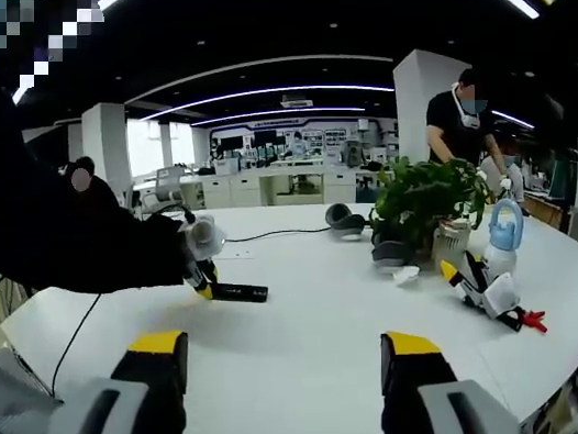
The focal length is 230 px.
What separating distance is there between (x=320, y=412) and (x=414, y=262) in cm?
52.5

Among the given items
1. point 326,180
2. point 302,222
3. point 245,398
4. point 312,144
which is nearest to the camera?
point 245,398

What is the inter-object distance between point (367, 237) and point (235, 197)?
86.42 inches

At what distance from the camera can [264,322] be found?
15.92 inches

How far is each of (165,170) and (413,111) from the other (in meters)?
3.129

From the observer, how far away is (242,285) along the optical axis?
50.1 centimetres

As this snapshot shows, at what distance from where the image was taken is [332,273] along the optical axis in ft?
1.897

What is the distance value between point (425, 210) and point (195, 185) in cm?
285.6

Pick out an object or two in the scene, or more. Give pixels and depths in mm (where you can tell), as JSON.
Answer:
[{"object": "table", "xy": [298, 353], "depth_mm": 326}, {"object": "person", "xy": [463, 117]}, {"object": "potted plant", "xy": [428, 201], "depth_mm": 531}]

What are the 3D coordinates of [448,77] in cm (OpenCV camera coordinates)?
(153.3, -138.1, 153.4)

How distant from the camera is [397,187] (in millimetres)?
571

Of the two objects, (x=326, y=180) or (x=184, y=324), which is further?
(x=326, y=180)

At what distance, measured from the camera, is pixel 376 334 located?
35.5cm

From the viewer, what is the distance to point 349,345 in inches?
13.24

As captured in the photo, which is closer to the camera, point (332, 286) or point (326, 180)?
point (332, 286)

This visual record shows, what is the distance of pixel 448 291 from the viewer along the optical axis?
44.3 centimetres

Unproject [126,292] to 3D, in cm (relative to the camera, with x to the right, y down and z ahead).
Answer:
(-43.1, 19.4, 48.2)

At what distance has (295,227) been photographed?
3.080ft
